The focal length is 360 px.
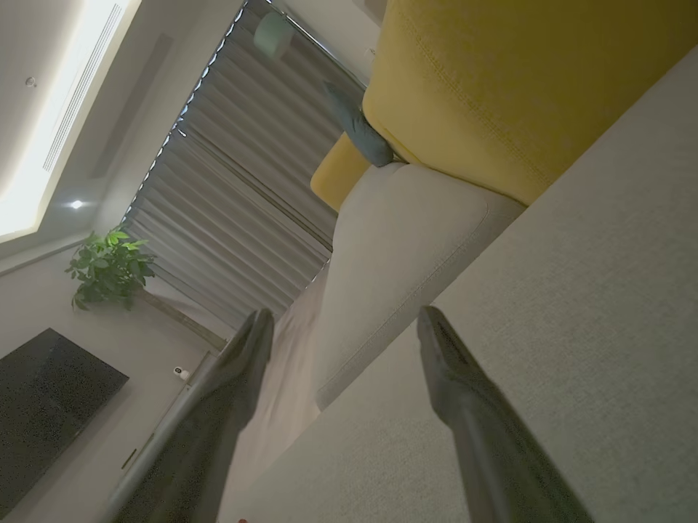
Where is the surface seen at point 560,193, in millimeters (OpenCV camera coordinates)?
(223, -71, 388)

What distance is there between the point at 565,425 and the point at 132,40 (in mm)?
3687

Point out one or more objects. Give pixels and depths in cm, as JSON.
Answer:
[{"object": "grey seat", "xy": [638, 327], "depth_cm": 20.7}]

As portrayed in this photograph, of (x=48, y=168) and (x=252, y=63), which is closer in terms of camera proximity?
(x=48, y=168)

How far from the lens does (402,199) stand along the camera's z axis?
3.573 ft

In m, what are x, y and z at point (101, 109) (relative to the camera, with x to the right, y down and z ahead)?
(-2.077, -1.279, 3.011)

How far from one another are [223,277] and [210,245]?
15.11 inches

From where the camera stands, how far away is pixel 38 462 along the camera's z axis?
6.313 ft

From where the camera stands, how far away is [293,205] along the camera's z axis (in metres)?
3.870

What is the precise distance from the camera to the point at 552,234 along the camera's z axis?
341mm

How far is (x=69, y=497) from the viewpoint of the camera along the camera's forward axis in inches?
77.20

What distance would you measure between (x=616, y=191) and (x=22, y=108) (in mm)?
3514

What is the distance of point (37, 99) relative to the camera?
8.429 feet

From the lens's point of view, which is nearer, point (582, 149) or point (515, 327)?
point (515, 327)

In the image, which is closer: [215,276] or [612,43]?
[612,43]

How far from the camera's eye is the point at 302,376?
6.601ft

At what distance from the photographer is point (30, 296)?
9.291 ft

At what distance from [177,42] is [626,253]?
407.0 cm
